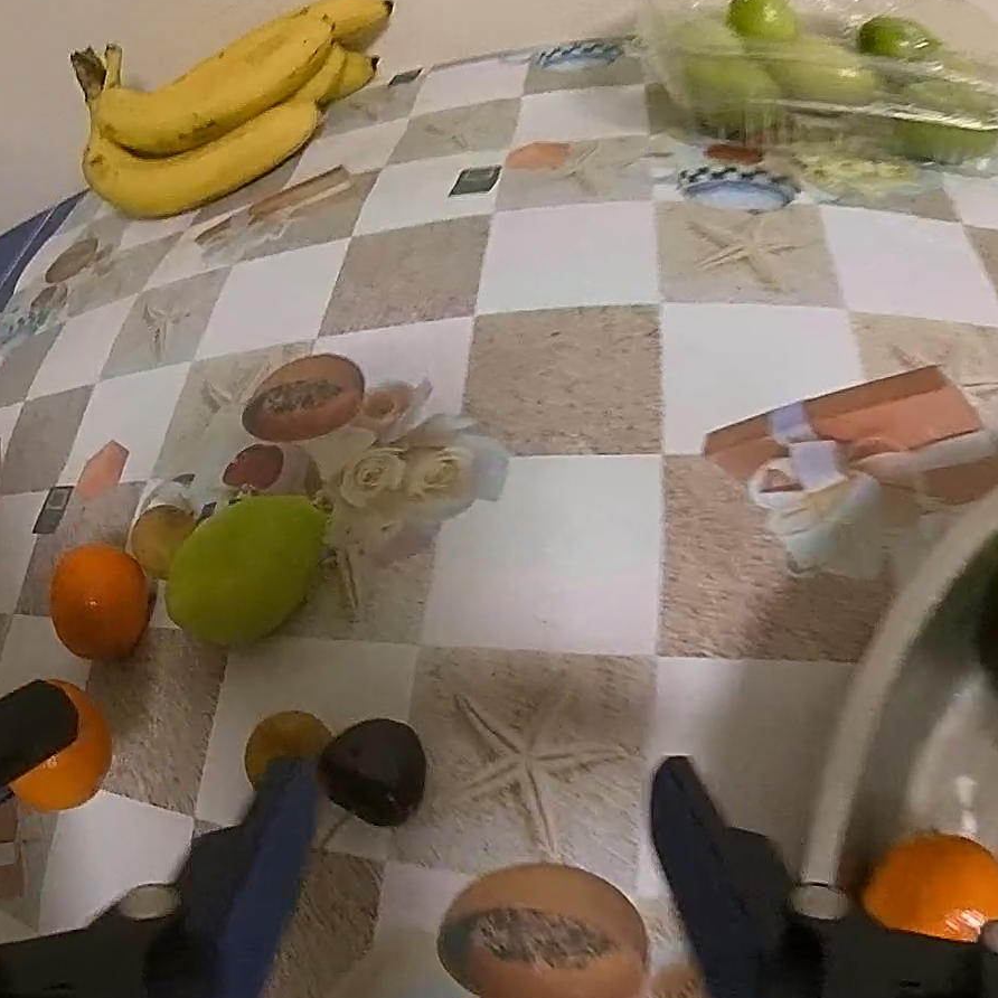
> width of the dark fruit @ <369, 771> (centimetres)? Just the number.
3
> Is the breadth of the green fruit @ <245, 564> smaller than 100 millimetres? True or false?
true
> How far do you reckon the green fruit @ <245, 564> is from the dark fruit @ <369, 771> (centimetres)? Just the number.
7
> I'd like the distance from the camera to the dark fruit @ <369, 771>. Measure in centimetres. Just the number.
16
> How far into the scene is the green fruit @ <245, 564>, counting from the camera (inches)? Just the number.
7
